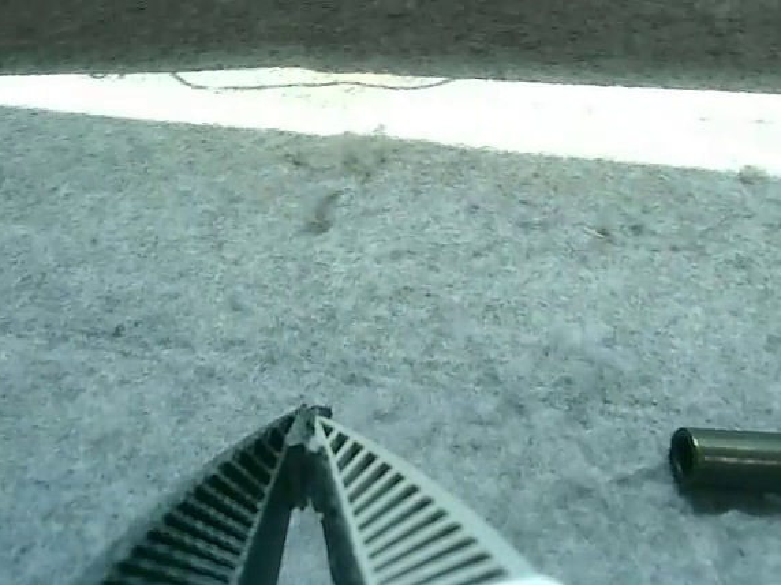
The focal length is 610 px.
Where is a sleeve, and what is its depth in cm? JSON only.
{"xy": [727, 460], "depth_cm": 18.2}
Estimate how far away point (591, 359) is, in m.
0.22
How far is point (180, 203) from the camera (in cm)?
28.6
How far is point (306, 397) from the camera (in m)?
0.22
